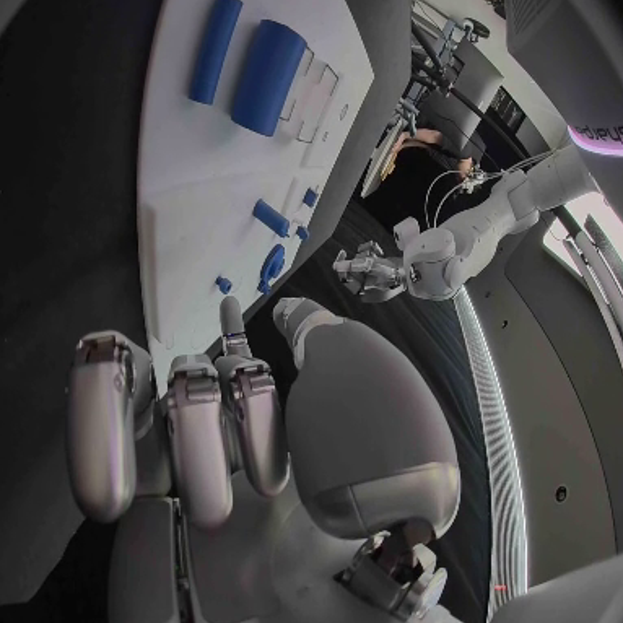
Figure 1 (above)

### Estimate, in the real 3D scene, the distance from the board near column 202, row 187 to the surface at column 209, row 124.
3.6 cm

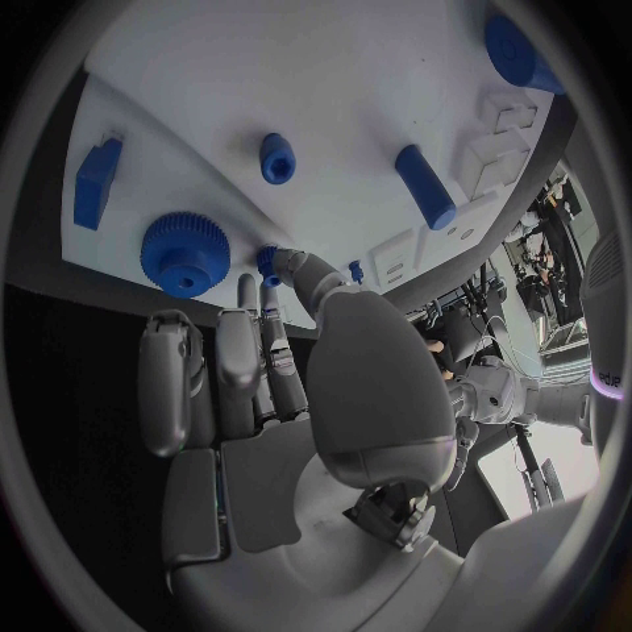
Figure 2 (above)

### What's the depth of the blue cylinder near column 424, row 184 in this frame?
6.7 cm

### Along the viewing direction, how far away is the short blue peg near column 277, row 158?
5.2 cm

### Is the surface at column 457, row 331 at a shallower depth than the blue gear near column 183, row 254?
no

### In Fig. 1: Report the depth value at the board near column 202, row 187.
13.5 cm

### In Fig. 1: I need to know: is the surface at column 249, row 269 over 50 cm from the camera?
no

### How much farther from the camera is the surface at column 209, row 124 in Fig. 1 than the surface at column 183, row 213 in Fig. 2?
3.9 cm

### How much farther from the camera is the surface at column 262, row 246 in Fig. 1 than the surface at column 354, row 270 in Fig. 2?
11.5 cm

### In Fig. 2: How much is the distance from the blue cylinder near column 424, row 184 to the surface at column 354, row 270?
11.9 cm

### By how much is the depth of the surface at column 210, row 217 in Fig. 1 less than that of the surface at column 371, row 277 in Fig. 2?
8.1 cm

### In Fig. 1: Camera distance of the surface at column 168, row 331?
16.8 cm

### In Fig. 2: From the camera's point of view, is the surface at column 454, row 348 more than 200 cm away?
no

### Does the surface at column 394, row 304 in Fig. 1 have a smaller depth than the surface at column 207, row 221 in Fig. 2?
no

